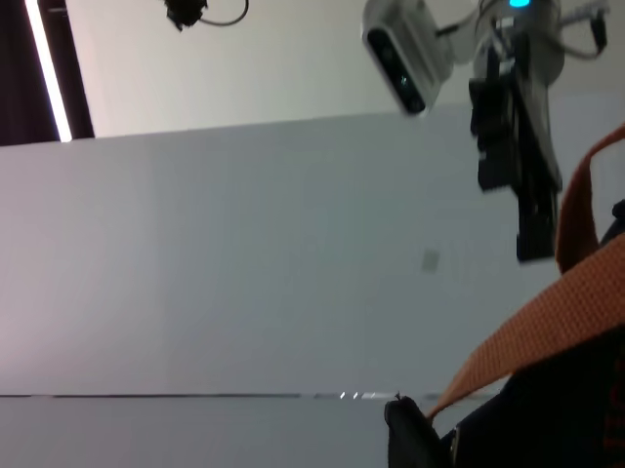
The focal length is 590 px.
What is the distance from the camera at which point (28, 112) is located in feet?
8.515

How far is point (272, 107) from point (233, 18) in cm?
29.7

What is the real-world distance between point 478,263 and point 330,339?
0.202m

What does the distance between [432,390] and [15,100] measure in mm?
2469

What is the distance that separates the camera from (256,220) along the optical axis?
0.732 metres

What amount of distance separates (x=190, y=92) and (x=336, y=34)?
541 mm

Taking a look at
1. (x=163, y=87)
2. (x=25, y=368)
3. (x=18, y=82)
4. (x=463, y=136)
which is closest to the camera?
(x=463, y=136)

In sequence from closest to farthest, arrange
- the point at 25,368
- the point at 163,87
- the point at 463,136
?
the point at 463,136 < the point at 25,368 < the point at 163,87

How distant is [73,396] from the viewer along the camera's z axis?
82.7 centimetres

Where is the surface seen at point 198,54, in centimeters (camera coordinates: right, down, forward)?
(-35.4, -60.4, 197.3)

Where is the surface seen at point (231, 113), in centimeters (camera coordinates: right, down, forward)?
(-24.8, -41.3, 199.3)

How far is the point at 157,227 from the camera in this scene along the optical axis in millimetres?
756

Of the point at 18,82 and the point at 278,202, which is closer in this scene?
the point at 278,202

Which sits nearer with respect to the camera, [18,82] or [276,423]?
[276,423]

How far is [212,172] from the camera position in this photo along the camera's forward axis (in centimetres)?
72.9

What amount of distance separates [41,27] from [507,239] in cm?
242.3

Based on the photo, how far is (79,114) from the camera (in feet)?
8.362

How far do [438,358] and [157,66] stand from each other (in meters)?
1.646

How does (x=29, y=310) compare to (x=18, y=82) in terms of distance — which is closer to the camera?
(x=29, y=310)

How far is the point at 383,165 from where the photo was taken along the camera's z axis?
0.692m

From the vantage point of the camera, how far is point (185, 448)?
690 mm

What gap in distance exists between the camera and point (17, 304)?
2.681 feet

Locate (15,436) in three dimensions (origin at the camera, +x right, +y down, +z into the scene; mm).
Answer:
(-364, 251, 751)
